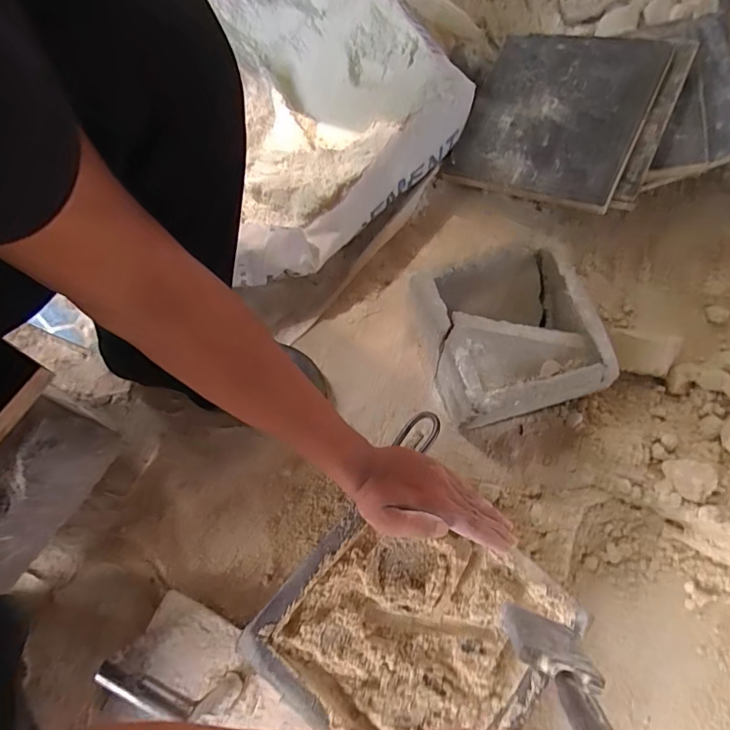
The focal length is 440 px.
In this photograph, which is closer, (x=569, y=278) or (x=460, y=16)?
(x=569, y=278)

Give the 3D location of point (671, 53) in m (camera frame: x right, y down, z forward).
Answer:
(0.438, -0.441, 0.623)

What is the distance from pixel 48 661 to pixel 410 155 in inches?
30.34

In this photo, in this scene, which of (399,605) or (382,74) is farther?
(382,74)

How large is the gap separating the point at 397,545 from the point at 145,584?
0.33 metres

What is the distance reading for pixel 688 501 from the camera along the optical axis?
0.48 meters

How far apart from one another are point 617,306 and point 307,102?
1.917 ft

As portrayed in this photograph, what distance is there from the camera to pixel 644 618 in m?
0.50

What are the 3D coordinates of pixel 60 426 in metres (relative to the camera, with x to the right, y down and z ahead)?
(-0.308, 0.066, 0.477)

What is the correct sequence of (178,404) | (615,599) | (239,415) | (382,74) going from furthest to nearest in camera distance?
(382,74), (178,404), (615,599), (239,415)

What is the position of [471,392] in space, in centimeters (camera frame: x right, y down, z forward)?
(12.2, 3.2, 49.2)

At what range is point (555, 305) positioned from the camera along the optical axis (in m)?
0.56

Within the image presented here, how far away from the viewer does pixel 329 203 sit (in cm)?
59.4

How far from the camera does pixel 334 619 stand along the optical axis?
1.329 ft

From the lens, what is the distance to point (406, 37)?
656 mm

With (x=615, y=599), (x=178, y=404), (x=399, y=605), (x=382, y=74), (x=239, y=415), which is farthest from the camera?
(x=382, y=74)

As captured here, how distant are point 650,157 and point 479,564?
60.4 centimetres

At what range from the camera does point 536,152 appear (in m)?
0.64

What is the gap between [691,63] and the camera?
616mm

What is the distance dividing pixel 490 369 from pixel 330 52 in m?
0.56

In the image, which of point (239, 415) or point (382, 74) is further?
point (382, 74)

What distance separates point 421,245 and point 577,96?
30.7 centimetres

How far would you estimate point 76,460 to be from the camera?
0.49m
